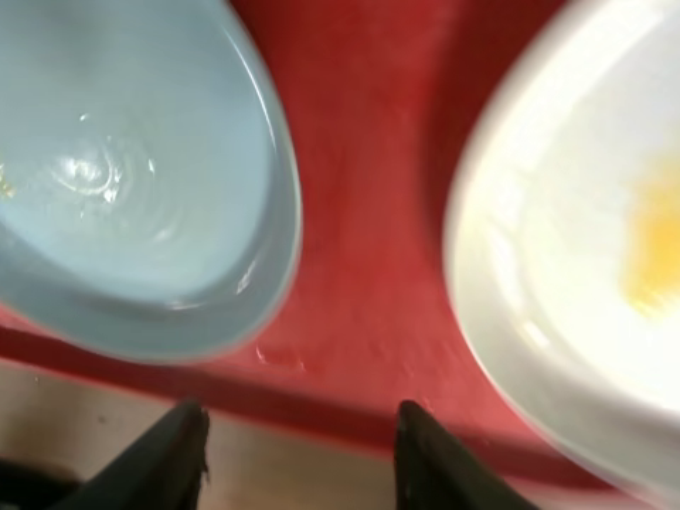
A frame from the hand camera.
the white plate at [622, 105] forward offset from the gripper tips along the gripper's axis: 5 centimeters
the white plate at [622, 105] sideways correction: Right: 8 centimeters
